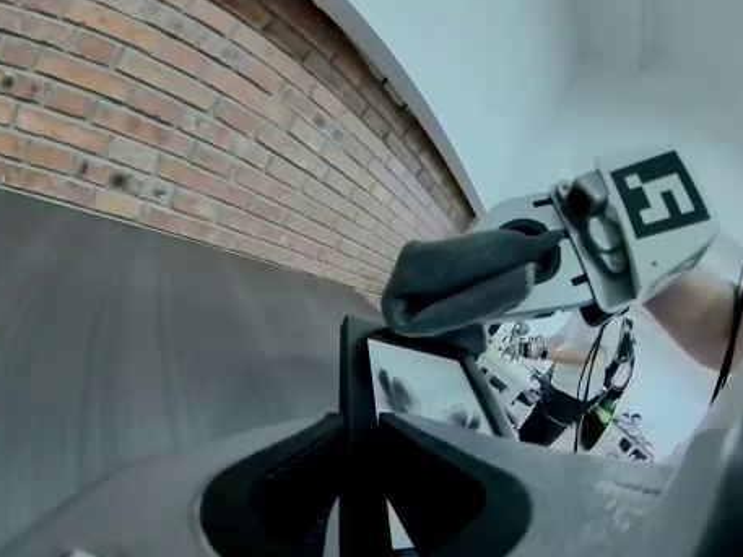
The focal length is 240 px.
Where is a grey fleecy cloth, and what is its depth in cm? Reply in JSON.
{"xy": [446, 286], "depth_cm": 16.1}
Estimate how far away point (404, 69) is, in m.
0.518
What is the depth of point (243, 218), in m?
0.627
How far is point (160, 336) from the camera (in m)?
0.265
